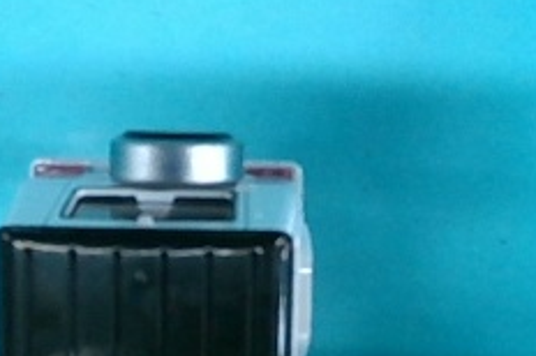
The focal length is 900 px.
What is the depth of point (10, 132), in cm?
22.2
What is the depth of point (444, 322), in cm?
23.1
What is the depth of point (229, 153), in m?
0.140
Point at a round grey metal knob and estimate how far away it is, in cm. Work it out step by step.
Position in the image: (146, 156)
Edge pixels: (112, 159), (241, 159)
Apparent size = 241 − 112 = 129 px
True size ≈ 2.0 cm
Depth = focal length × true size ÷ apparent size = 900 × 2.0 ÷ 129 = 14.0 cm
